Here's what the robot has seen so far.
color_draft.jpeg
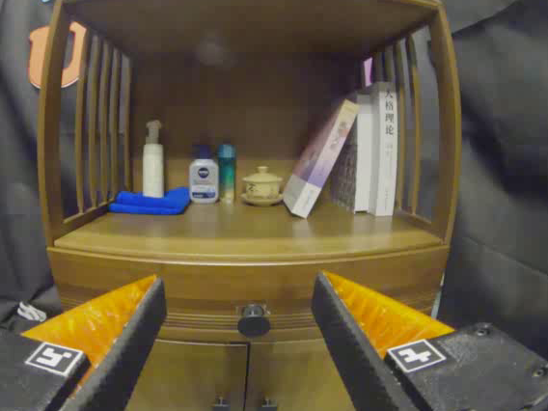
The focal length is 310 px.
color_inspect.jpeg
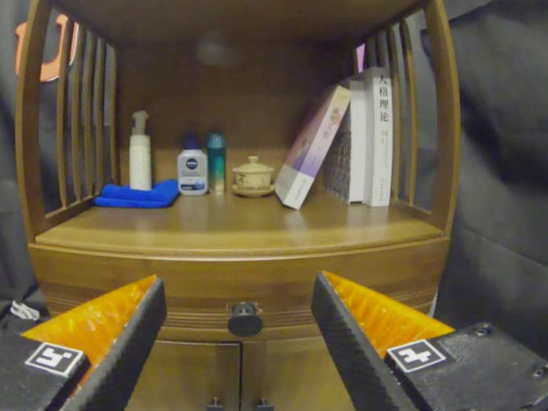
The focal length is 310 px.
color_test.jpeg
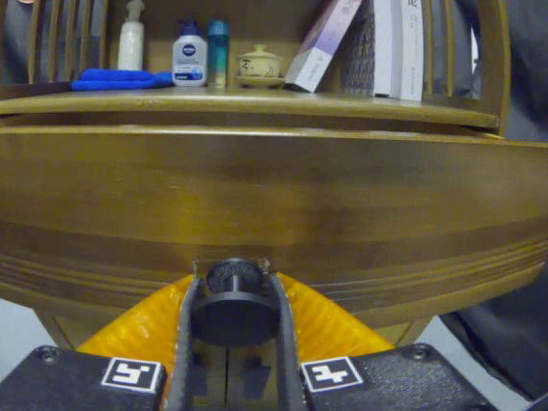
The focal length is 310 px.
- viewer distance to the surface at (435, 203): 15.7 cm
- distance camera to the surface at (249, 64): 50.1 cm
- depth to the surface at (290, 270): 16.5 cm
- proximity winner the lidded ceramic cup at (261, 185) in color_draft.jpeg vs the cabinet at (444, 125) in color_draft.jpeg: The cabinet
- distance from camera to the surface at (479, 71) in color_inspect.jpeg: 74.7 cm
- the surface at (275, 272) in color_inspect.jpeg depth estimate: 33.8 cm
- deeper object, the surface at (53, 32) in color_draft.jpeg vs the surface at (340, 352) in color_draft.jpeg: The surface at (53, 32) in color_draft.jpeg
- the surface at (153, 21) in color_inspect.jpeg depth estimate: 43.6 cm
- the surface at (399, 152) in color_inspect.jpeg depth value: 49.9 cm
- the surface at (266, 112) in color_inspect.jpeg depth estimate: 67.3 cm
